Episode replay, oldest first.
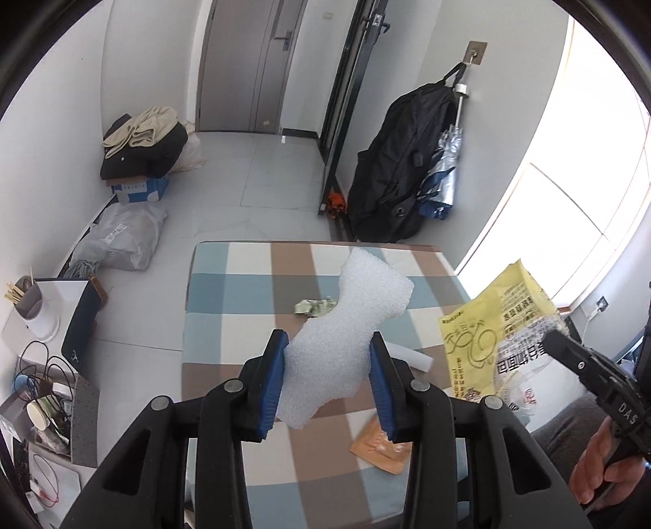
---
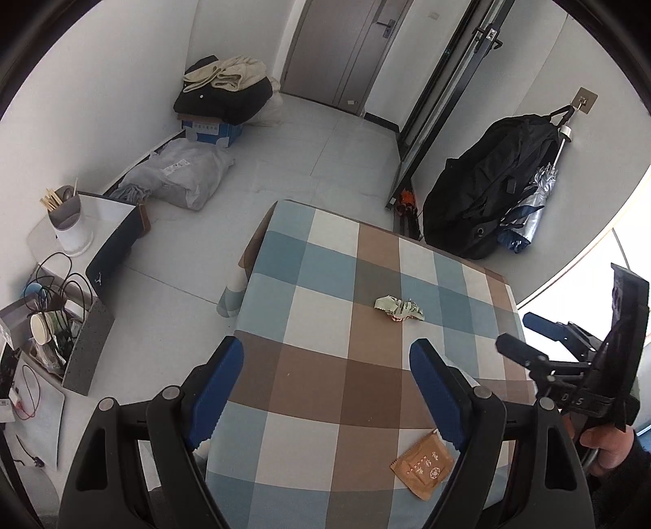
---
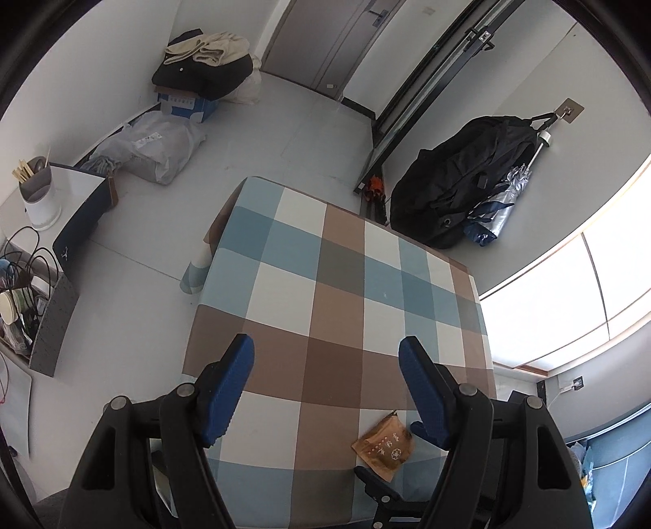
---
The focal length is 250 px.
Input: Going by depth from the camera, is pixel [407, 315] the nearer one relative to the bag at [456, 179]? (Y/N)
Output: Y
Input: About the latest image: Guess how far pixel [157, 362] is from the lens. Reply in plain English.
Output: Relative to the camera, pixel [157, 362] sits at a depth of 0.484 m.
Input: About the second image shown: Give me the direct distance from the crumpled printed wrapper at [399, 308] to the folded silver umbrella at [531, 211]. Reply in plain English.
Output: The distance of the crumpled printed wrapper at [399, 308] from the folded silver umbrella at [531, 211] is about 0.404 m.
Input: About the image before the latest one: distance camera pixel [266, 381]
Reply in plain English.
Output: The z-distance from the camera to pixel [266, 381] is 0.194 m.
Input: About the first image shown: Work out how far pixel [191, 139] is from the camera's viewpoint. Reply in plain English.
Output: Relative to the camera, pixel [191, 139] sits at a depth of 1.190 m.
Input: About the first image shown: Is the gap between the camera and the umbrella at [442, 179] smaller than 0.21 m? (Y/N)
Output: N
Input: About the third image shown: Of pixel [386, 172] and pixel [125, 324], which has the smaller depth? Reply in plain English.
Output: Of the two, pixel [386, 172] and pixel [125, 324], the one nearest the camera is pixel [125, 324].
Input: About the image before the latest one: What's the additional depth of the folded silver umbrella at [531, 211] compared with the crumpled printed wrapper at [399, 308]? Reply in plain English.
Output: The folded silver umbrella at [531, 211] sits deeper in the scene than the crumpled printed wrapper at [399, 308], by 0.114 m.
